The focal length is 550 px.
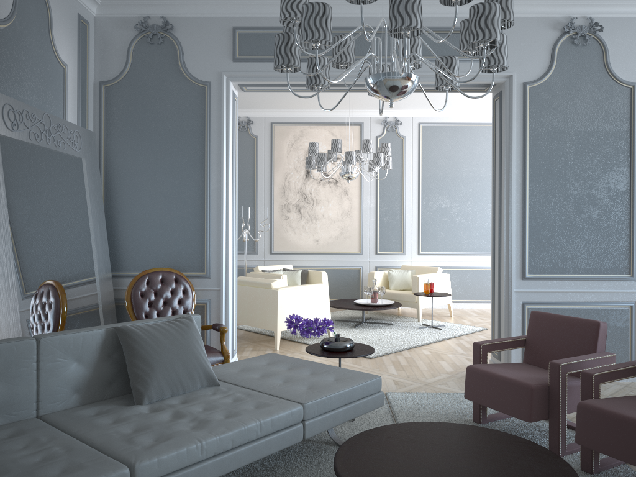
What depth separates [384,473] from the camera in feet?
6.44

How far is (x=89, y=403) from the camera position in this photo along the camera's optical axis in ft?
7.66

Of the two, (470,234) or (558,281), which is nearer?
(558,281)

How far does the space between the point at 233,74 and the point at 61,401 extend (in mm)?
2597

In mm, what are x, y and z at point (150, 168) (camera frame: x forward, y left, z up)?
(4052, 1232, 443)

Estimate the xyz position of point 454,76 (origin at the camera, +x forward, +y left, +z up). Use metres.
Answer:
(2.60, -0.65, 0.72)

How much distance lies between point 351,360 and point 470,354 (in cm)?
108

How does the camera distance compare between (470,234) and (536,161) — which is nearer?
(536,161)

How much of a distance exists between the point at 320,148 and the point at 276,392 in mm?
5516

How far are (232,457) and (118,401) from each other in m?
0.63

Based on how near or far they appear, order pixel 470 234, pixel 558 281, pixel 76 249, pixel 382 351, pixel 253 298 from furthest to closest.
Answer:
pixel 470 234, pixel 253 298, pixel 382 351, pixel 558 281, pixel 76 249

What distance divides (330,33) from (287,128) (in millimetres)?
5731

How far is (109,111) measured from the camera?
4.05 meters

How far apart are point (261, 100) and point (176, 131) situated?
319cm

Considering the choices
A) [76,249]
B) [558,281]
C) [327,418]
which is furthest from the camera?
[558,281]

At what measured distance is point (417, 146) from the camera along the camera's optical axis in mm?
7665

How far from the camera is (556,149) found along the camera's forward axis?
13.2ft

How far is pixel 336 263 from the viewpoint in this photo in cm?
768

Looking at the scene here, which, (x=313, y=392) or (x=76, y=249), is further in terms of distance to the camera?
(x=76, y=249)

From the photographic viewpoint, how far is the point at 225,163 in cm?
406

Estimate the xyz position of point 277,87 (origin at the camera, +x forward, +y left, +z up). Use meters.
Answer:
(4.20, 0.31, 1.08)

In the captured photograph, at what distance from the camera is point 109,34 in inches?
160

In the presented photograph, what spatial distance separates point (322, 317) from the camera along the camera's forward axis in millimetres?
5426
